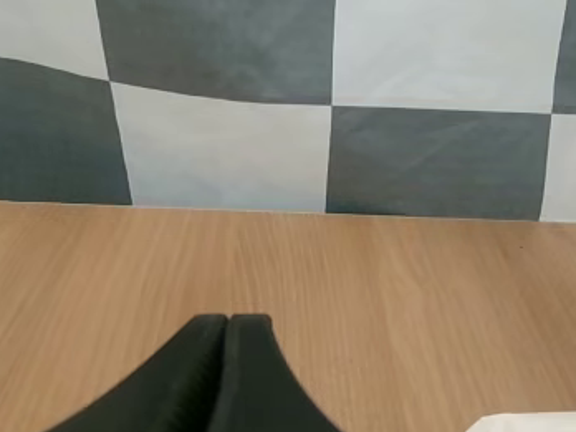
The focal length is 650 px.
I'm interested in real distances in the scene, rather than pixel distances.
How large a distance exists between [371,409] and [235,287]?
0.117 m

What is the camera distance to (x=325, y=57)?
425 mm

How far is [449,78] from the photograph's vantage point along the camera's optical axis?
17.01 inches

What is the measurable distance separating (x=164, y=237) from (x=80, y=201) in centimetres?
9.8

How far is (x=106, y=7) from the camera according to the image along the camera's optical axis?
418 mm

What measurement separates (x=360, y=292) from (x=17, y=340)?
0.619ft

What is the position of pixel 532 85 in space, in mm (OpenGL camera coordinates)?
(167, 90, -435)

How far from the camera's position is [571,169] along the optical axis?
1.478ft

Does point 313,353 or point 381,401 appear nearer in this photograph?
point 381,401

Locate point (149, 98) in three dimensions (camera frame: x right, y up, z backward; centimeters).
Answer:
(-9.4, 8.0, -44.1)

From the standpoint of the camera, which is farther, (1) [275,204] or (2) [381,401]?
(1) [275,204]

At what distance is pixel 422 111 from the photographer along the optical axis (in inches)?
17.24

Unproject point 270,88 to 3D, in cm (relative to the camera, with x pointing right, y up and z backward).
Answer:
(-1.1, 8.5, -43.2)

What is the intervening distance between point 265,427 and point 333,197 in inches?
15.06

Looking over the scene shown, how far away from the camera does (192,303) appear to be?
36.6 cm

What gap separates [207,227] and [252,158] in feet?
0.191

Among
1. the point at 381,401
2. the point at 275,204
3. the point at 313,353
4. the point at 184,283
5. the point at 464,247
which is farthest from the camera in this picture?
the point at 275,204

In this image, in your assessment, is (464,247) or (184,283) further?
(464,247)

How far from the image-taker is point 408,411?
0.301 metres

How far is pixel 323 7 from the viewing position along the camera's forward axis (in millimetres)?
415

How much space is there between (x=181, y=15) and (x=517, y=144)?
244 millimetres

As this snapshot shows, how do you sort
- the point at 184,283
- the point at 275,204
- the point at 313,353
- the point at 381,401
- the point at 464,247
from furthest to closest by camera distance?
the point at 275,204 → the point at 464,247 → the point at 184,283 → the point at 313,353 → the point at 381,401

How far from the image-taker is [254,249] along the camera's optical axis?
16.35 inches
